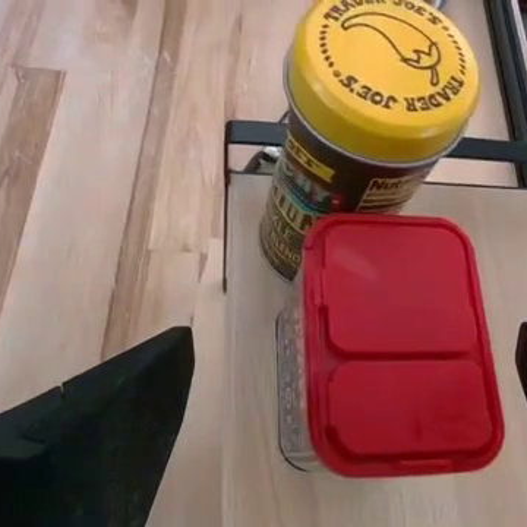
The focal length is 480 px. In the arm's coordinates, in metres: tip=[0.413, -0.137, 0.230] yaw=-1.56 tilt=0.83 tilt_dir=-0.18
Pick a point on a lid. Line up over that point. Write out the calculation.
Lid: at (403, 397)
Going straight down, the gripper lands at: (356, 352)
Error right in the image ≈ 0.011 m
Error up in the image ≈ -0.010 m
Image right, in the arm's axes = (cos(yaw), sin(yaw)) = (cos(-1.56), sin(-1.56)) = (0.011, -1.000)
Image up, in the arm's axes = (-sin(yaw), cos(yaw)) = (1.000, 0.011)
Move = error right × image right + error up × image up = 0.011 × (0.011, -1.000) + (-0.010) × (1.000, 0.011) = (-0.010, -0.011) m
Target = tip + move = (0.413, -0.137) + (-0.010, -0.011) = (0.403, -0.148) m
Distance to move = √((-0.010)² + (-0.011)²) = 0.015 m
Lined up to begin with (within 0.02 m)? 0.015 < 0.02, so yes
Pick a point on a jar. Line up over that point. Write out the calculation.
Jar: at (381, 65)
Going straight down, the gripper lands at: (356, 352)
Error right in the image ≈ -0.001 m
Error up in the image ≈ 0.061 m
Image right, in the arm's axes = (cos(yaw), sin(yaw)) = (cos(-1.56), sin(-1.56)) = (0.011, -1.000)
Image up, in the arm's axes = (-sin(yaw), cos(yaw)) = (1.000, 0.011)
Move = error right × image right + error up × image up = -0.001 × (0.011, -1.000) + 0.061 × (1.000, 0.011) = (0.061, 0.002) m
Target = tip + move = (0.413, -0.137) + (0.061, 0.002) = (0.474, -0.135) m
Distance to move = √(0.061² + 0.002²) = 0.061 m
Lined up to begin with (within 0.02 m)? 0.061 ≥ 0.02, so no
